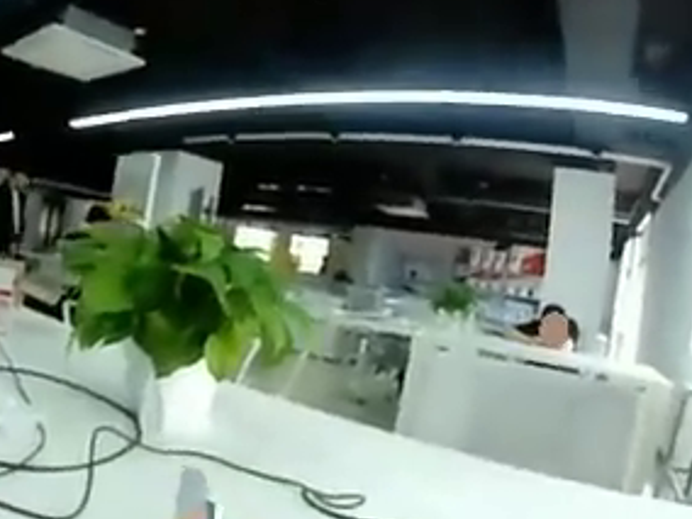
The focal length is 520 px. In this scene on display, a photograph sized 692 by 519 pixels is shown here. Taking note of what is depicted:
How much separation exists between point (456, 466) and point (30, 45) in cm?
408.9

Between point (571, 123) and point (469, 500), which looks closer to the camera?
point (469, 500)

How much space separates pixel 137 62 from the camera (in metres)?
3.609

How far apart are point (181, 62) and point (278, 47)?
2.945 feet

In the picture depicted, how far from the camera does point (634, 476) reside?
2.289 metres

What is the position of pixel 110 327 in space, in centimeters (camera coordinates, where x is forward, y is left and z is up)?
(63.0, 30.9, -9.0)

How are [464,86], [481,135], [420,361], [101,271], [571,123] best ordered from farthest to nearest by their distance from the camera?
[481,135]
[571,123]
[464,86]
[420,361]
[101,271]

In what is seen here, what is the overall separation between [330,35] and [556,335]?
262.1 centimetres

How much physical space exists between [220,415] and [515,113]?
4.251 metres

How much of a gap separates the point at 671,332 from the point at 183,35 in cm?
468.4

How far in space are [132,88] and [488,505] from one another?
4730 mm

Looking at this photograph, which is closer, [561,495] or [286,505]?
[286,505]

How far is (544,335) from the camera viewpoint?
353.4 centimetres

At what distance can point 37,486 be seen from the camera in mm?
422

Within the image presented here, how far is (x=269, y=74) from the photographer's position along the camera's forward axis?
159.13 inches

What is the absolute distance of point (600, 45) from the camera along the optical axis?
2.871 m

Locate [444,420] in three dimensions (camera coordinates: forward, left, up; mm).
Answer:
(2674, -557, -850)

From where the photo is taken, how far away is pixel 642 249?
5206mm

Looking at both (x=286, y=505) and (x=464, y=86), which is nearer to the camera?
(x=286, y=505)

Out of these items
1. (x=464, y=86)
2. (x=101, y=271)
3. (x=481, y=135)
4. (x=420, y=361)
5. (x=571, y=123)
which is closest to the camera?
(x=101, y=271)

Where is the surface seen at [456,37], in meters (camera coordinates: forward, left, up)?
(3.197, -0.794, 1.468)

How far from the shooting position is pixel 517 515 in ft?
1.955

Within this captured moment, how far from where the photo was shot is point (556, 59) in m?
3.181
